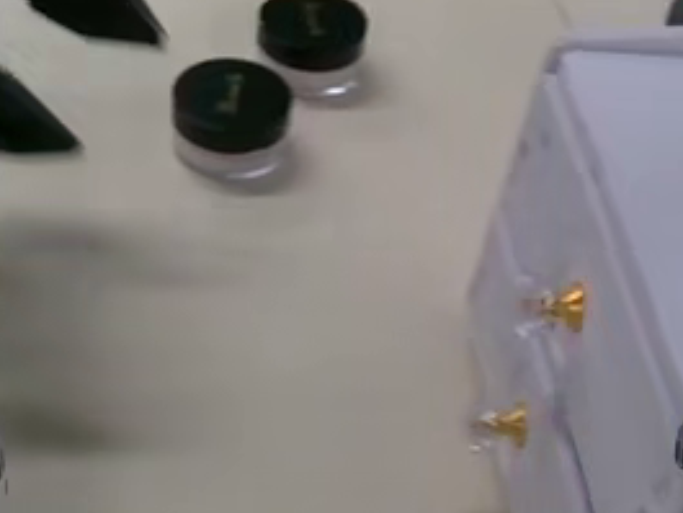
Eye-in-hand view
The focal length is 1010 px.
Depth to point (114, 308), please. In mm, please. -> Point (114, 308) is at a depth of 381 mm.
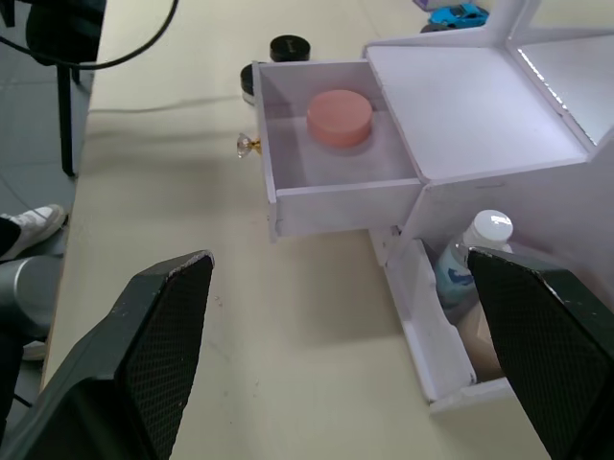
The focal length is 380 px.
Depth to point (558, 181), please. In mm, please. -> Point (558, 181) is at a depth of 253 mm.
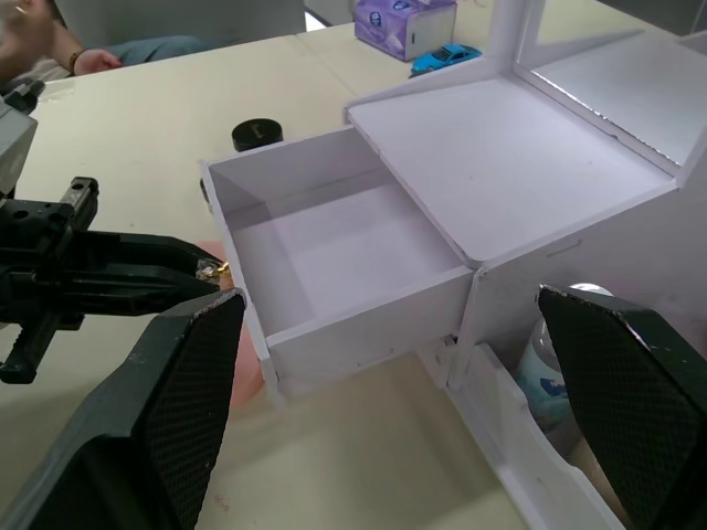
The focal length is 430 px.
Depth to point (513, 294), please. In mm, please. -> Point (513, 294) is at a depth of 204 mm.
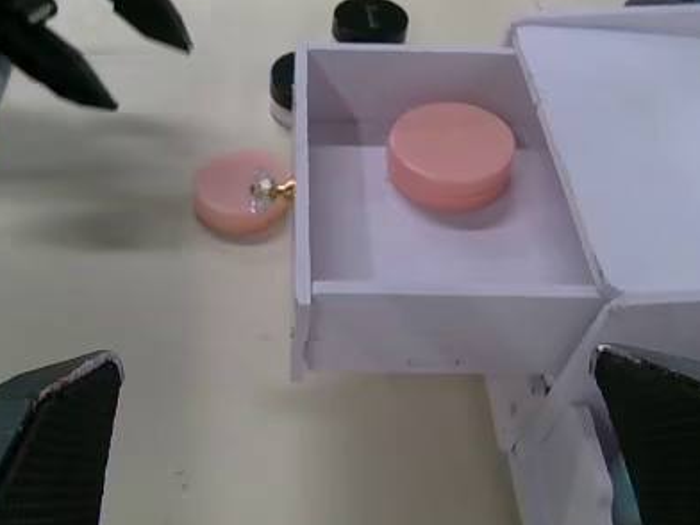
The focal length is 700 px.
Depth to point (329, 324), please. In mm, please. -> Point (329, 324) is at a depth of 231 mm.
